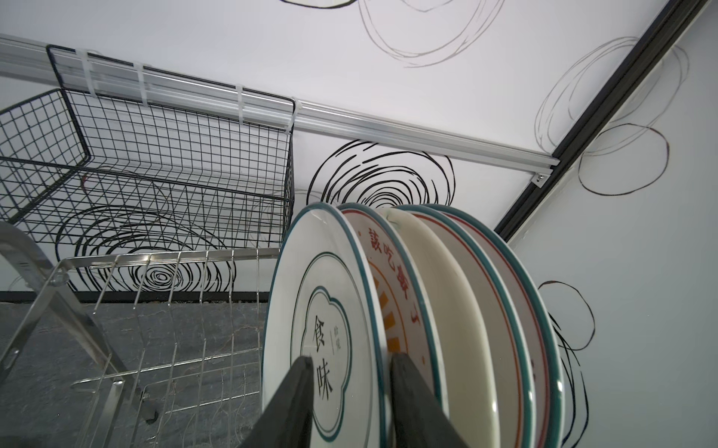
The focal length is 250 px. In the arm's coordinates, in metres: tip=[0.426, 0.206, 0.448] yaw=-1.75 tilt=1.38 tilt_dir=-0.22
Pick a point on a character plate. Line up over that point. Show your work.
Character plate: at (323, 310)
Spot straight below the gripper: (328, 414)
Error right in the picture ≈ -0.009 m
Error up in the picture ≈ 0.042 m
Picture right, in the arm's axes = (cos(yaw), sin(yaw)) = (cos(-1.75), sin(-1.75)) = (-0.178, -0.984)
Picture up, in the arm's axes = (-sin(yaw), cos(yaw)) = (0.984, -0.178)
Move = error right * picture right + error up * picture up = -0.009 * (-0.178, -0.984) + 0.042 * (0.984, -0.178) = (0.043, 0.001) m
Target = tip + move = (0.426, 0.206) + (0.043, 0.001) = (0.469, 0.207) m
Distance to move = sqrt(0.043^2 + 0.001^2) = 0.043 m
Lined up before moving (within 0.02 m)? 0.043 >= 0.02, so no
